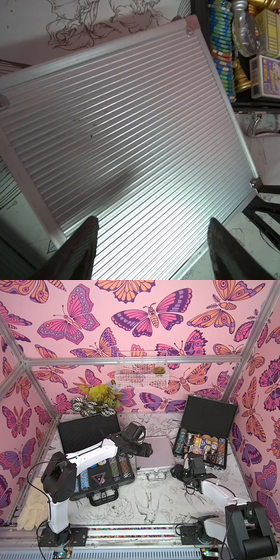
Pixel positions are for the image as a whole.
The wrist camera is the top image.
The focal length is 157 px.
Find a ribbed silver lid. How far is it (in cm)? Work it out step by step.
Location: (118, 136)
Edges: (26, 199), (234, 117)
Span in pixels = √((234 - 26)² + (199 - 117)²) = 224 px
Real span ≈ 20.6 cm
Depth = focal length · real span / span in pixels = 157 · 20.6 / 224 = 14.4 cm
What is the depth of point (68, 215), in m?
0.117
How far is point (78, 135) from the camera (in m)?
0.122
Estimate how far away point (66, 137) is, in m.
0.119
